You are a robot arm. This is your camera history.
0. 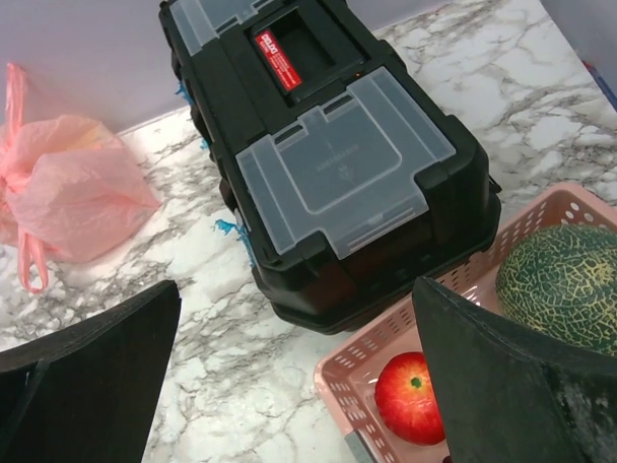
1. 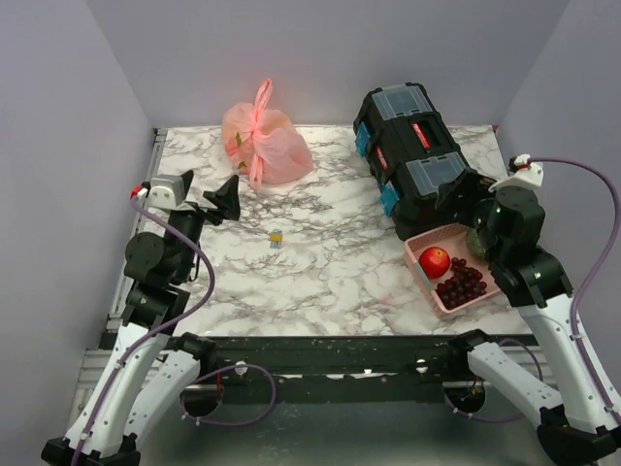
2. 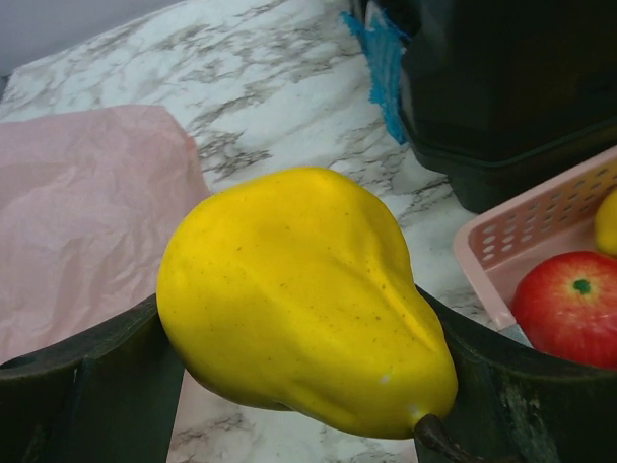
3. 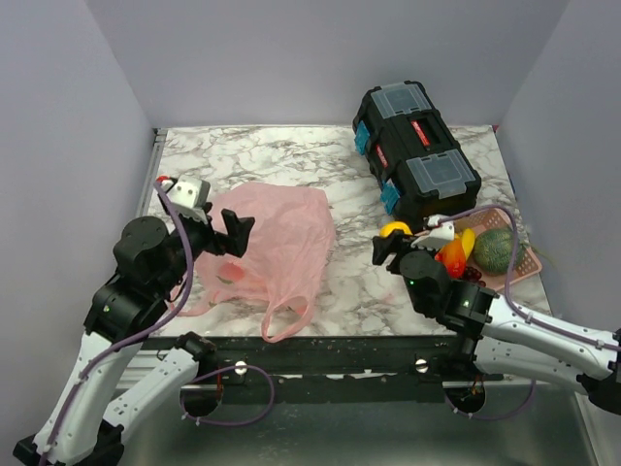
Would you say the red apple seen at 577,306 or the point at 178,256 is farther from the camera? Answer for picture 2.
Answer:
The red apple seen at 577,306
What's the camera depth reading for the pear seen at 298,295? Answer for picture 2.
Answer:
Approx. 3.4 inches
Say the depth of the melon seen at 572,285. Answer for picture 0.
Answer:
Approx. 11.2 inches
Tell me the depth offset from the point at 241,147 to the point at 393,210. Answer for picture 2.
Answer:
Approx. -3.9 inches
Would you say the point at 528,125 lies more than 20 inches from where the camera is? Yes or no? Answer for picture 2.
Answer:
No
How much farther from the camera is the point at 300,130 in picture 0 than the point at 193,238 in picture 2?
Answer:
8.6 inches
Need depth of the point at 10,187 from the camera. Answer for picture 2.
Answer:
Approx. 11.4 inches
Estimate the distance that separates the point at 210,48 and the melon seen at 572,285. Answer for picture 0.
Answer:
Approx. 15.1 inches
